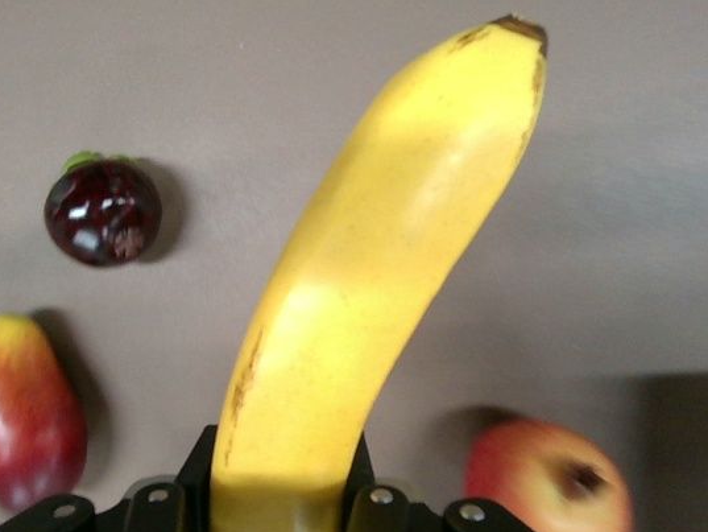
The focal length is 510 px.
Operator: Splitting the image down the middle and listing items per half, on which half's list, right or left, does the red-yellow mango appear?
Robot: left
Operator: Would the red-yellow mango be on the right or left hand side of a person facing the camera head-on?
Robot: right
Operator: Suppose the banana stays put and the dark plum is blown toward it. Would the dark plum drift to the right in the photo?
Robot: yes
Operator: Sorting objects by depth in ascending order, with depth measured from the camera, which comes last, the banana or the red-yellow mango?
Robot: the red-yellow mango
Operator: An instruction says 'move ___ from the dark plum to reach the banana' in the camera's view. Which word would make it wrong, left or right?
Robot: left
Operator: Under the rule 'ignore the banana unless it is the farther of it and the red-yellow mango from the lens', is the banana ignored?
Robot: yes
